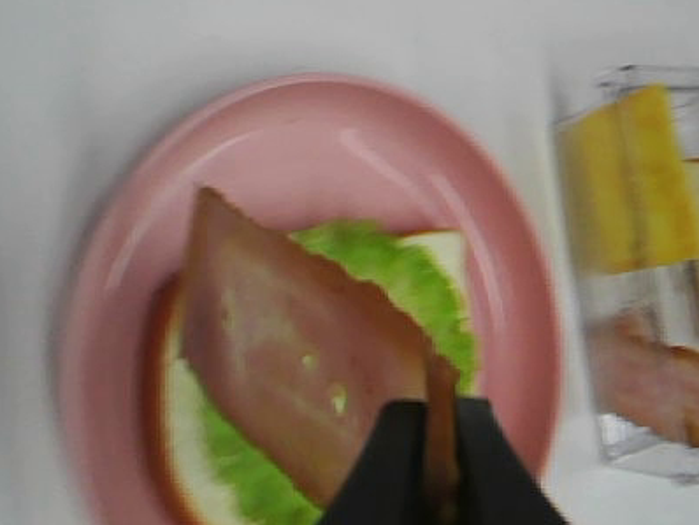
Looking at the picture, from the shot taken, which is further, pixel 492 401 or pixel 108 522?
pixel 492 401

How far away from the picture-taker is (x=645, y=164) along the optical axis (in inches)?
15.09

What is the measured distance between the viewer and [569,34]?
1.488 ft

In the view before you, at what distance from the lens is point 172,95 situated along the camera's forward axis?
323 mm

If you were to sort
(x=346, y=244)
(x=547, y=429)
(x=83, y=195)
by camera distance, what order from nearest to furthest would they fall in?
(x=83, y=195) → (x=346, y=244) → (x=547, y=429)

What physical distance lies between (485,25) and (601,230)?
11.6 cm

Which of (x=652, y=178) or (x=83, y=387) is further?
(x=652, y=178)

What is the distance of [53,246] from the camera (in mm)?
294

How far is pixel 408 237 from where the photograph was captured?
0.351 metres

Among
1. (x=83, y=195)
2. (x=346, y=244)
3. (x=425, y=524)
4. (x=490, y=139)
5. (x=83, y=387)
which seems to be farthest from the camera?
(x=490, y=139)

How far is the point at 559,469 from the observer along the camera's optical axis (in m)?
0.412

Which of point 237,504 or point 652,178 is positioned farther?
point 652,178

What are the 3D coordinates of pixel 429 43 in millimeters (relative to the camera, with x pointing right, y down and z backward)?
(37, -102, -397)

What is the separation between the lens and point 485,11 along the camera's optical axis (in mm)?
419

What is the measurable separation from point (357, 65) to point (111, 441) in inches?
7.22

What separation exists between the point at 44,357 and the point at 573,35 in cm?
31.2

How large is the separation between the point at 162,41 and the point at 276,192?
0.225ft

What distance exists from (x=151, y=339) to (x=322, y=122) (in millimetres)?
107

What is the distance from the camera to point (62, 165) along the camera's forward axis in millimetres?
299

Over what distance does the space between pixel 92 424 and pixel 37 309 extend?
0.139 ft

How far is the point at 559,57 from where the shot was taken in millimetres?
447

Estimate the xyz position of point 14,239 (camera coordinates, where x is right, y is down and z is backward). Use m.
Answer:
(-0.106, -0.008, -0.288)

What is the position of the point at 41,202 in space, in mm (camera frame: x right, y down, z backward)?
(-99, -20, -294)
